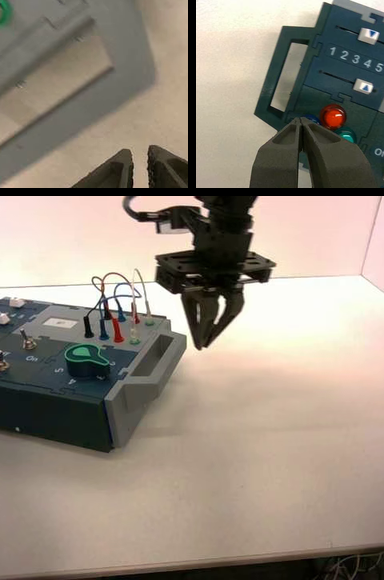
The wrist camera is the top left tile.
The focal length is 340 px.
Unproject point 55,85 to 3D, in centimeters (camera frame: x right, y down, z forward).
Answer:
(-2.7, -0.6, 24.7)

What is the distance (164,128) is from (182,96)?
1.04 inches

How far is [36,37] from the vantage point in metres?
0.145

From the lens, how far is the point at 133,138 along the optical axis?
244 millimetres

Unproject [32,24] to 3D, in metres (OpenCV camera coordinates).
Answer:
(-0.025, -0.029, 0.144)

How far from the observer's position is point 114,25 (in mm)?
137

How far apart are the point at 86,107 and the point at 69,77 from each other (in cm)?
9.7

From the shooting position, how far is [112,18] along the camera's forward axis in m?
0.137

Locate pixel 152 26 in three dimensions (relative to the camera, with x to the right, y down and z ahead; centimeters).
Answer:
(3.9, -4.4, 22.1)

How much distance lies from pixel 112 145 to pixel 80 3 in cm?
13.6

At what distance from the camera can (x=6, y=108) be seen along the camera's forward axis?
10.25 inches

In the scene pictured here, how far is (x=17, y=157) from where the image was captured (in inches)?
6.44

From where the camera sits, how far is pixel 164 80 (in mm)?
228

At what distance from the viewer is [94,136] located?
251 mm

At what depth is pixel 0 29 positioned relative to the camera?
0.482 ft

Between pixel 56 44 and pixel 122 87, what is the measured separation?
0.034 meters
